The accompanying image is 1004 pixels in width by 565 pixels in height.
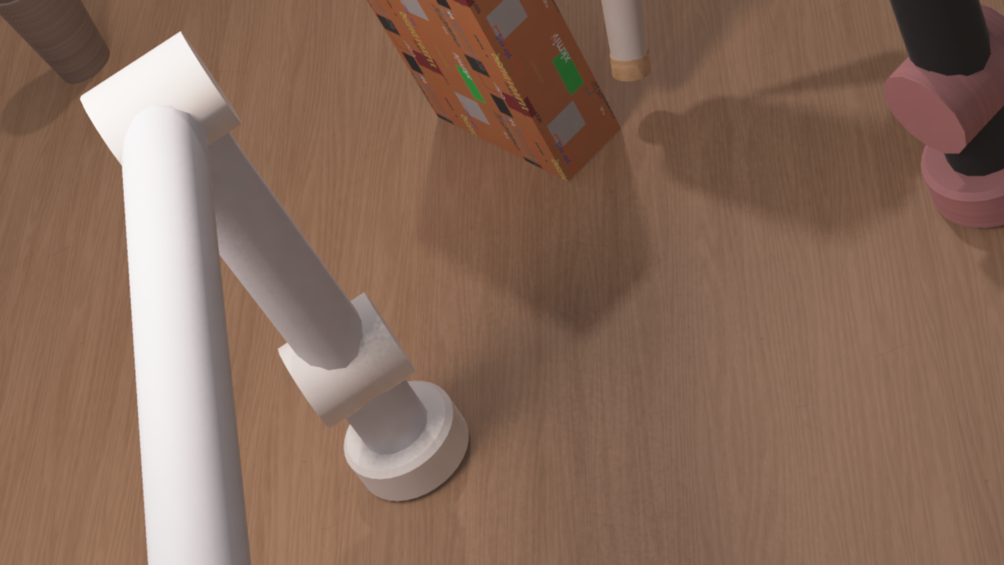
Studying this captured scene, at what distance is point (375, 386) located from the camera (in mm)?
1387

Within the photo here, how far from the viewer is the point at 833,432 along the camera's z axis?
1342mm

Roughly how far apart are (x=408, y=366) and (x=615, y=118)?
1.063ft

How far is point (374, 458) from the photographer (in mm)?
1445

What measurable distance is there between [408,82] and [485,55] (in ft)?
0.824

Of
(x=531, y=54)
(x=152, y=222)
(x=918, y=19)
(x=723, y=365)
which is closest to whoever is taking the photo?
(x=152, y=222)

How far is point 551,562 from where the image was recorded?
1367 mm

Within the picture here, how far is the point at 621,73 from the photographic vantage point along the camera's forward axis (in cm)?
158.0

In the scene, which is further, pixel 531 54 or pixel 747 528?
pixel 531 54

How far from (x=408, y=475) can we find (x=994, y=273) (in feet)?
1.371

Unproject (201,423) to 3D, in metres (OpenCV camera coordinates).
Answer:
(-0.152, 0.071, 1.049)

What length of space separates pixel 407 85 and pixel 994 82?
591 mm

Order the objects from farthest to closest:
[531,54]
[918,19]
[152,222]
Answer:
1. [531,54]
2. [918,19]
3. [152,222]

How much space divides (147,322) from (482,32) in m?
0.479

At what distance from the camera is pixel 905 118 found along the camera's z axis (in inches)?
53.87

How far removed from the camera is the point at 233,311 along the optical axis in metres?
1.665

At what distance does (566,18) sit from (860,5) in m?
0.262

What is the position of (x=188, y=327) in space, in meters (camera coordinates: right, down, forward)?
(-0.164, 0.024, 1.088)

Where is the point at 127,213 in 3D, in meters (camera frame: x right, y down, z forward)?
(-0.209, -0.039, 1.162)

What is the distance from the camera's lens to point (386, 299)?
63.02 inches

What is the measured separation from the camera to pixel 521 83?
1.535 meters

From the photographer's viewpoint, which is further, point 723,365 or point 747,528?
point 723,365

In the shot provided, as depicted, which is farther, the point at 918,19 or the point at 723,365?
the point at 723,365
